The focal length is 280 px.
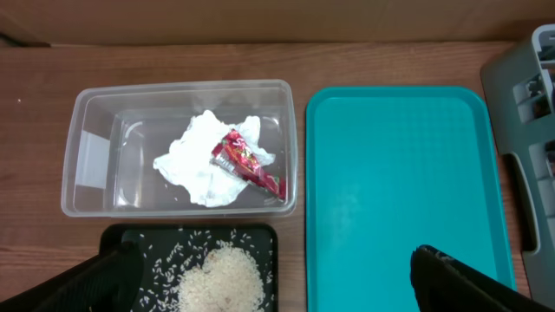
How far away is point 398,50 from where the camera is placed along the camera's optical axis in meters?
0.52

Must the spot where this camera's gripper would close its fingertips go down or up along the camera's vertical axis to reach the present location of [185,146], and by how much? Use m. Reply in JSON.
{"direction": "up", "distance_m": 0.051}

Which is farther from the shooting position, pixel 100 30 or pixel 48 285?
pixel 100 30

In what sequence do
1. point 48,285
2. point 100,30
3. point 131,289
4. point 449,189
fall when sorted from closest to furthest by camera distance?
point 48,285 → point 131,289 → point 449,189 → point 100,30

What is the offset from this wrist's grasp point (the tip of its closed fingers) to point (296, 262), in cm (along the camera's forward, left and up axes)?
(34.7, -2.9, -13.2)

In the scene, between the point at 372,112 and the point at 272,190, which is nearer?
the point at 272,190

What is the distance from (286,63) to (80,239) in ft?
1.53

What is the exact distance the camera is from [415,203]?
454 millimetres

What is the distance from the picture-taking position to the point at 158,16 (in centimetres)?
47.0

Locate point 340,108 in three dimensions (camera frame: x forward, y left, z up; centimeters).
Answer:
(49.5, -10.8, 8.4)

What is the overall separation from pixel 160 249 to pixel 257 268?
160 mm

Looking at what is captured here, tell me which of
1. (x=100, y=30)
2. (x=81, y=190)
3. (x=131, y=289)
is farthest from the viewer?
(x=100, y=30)

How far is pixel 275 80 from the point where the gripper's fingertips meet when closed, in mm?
335

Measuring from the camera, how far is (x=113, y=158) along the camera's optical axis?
1.553ft

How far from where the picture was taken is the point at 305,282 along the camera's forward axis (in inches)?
17.10

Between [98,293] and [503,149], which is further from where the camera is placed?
[503,149]

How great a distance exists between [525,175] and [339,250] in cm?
30.3

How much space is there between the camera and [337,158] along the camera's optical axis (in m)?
0.47

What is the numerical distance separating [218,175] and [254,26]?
0.27 metres

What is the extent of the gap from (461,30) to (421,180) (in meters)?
0.28

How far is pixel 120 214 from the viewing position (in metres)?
0.39

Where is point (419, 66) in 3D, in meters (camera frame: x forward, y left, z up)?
(0.510, -0.256, 0.164)

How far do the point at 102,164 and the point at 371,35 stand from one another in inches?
20.03

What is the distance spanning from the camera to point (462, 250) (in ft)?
1.43

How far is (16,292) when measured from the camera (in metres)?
0.45

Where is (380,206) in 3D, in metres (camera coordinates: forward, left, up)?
(0.455, -0.164, -0.081)

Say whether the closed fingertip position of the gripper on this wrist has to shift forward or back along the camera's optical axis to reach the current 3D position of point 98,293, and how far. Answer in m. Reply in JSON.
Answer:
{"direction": "back", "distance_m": 0.023}
